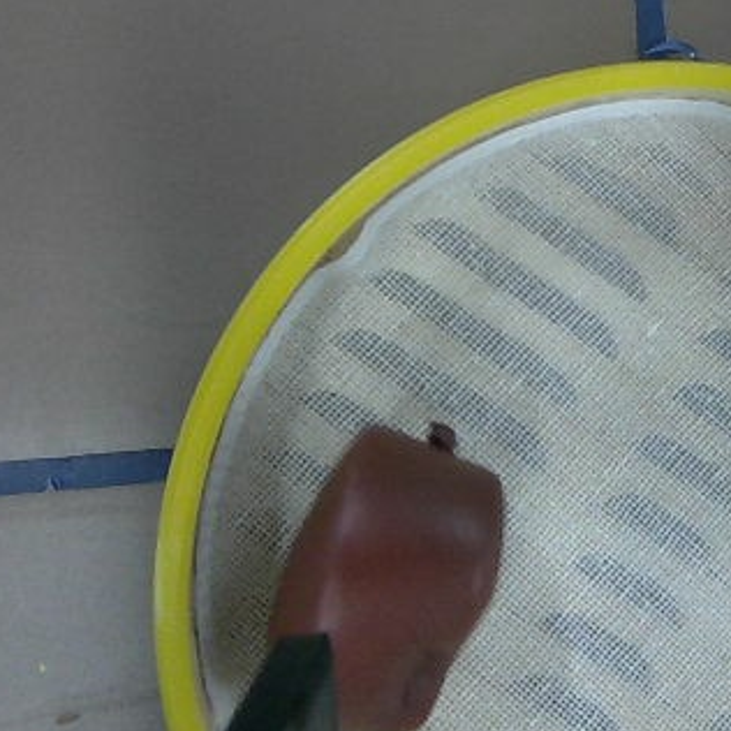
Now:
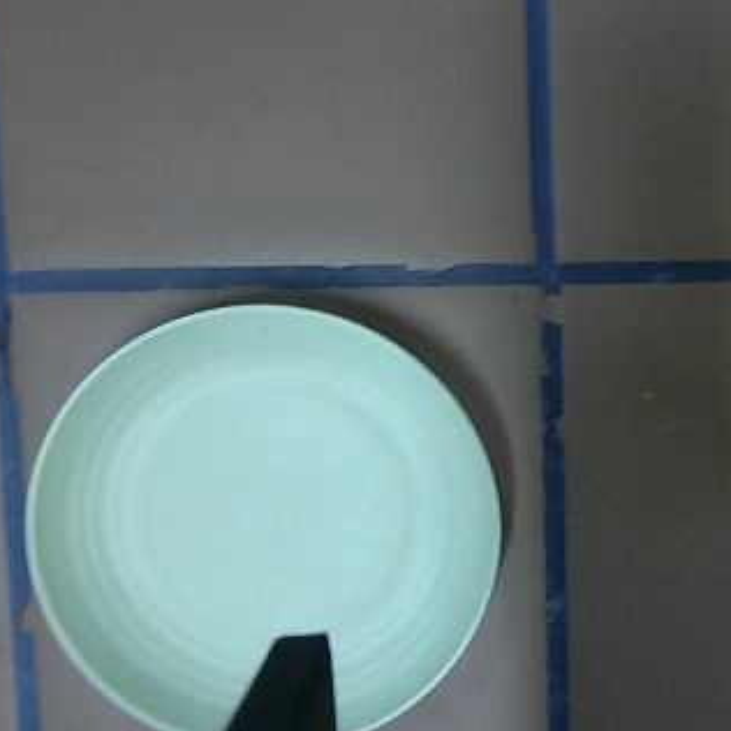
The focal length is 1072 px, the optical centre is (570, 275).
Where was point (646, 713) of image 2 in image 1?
out of view
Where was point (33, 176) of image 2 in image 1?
out of view
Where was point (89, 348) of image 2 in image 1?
out of view
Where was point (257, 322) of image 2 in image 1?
out of view
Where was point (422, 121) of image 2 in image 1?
out of view
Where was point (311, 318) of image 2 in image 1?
out of view
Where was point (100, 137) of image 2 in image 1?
out of view
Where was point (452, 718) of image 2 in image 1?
out of view
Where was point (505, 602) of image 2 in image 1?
out of view
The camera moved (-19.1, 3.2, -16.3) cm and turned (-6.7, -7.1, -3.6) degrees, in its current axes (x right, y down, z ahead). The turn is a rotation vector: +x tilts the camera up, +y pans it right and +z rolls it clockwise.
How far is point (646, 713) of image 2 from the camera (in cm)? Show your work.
Same point in image 1: out of view, so can't triangulate
Estimated depth ≈ 52.8 cm
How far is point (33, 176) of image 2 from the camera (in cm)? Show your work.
Same point in image 1: out of view, so can't triangulate
Estimated depth ≈ 49.3 cm
